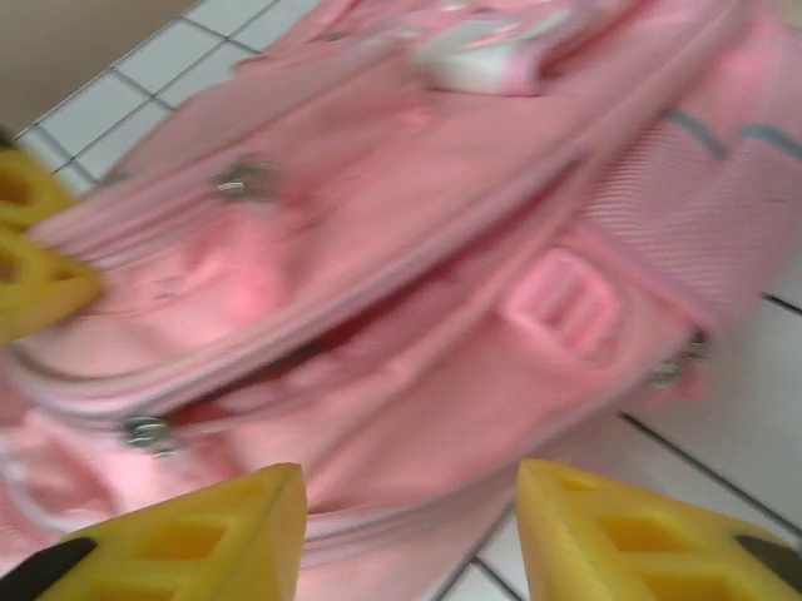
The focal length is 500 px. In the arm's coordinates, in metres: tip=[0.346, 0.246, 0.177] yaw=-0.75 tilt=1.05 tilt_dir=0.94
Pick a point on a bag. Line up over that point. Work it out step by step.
Bag: at (453, 228)
Where the gripper would land: (484, 568)
Error right in the picture ≈ 0.011 m (as if seen from straight overhead; perspective puts the point's pixel left of the landing spot)
Error up in the picture ≈ 0.075 m
Picture right, in the arm's axes = (cos(yaw), sin(yaw)) = (cos(-0.75), sin(-0.75)) = (0.732, -0.682)
Picture up, in the arm's axes = (-sin(yaw), cos(yaw)) = (0.682, 0.732)
Move = error right × picture right + error up × picture up = 0.011 × (0.732, -0.682) + 0.075 × (0.682, 0.732) = (0.059, 0.047) m
New position = tip + move = (0.346, 0.246) + (0.059, 0.047) = (0.405, 0.293) m
Length of the move = √(0.059² + 0.047²) = 0.075 m
Lined up to begin with (within 0.02 m)? 0.075 ≥ 0.02, so no
